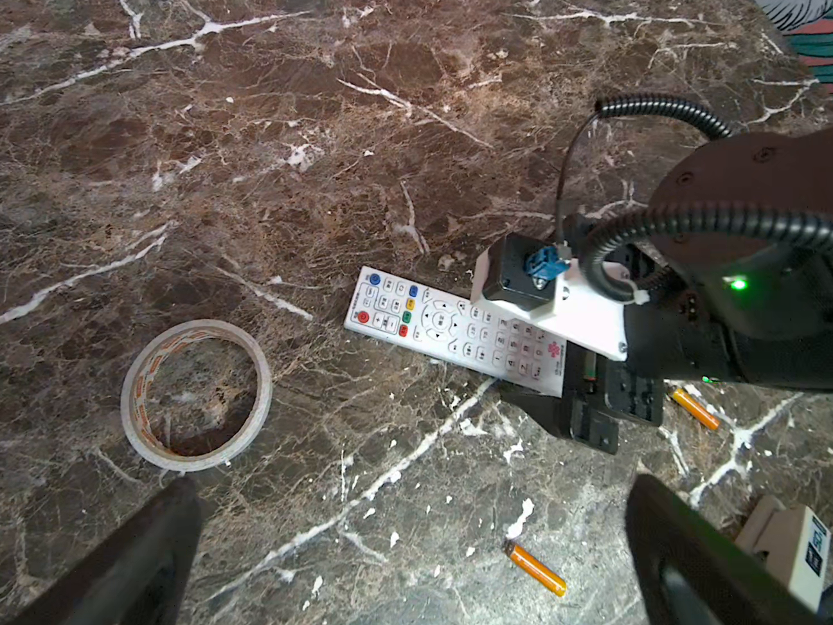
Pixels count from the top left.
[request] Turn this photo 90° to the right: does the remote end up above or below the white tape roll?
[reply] below
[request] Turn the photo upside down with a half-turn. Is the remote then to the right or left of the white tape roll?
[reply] left
